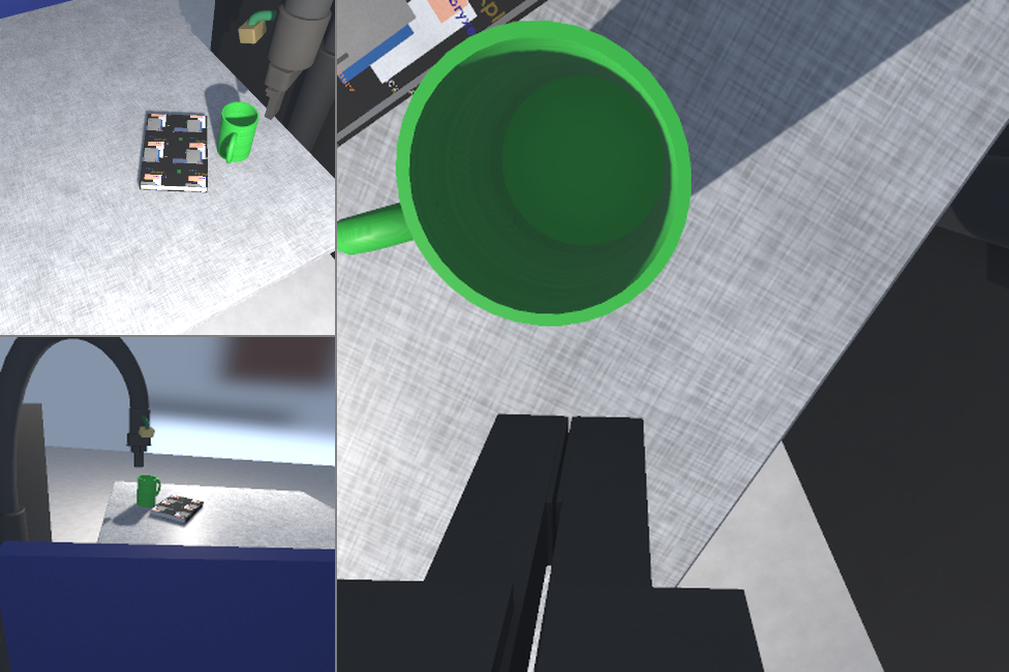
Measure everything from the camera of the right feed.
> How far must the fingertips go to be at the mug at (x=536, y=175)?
12.6 centimetres in a straight line.
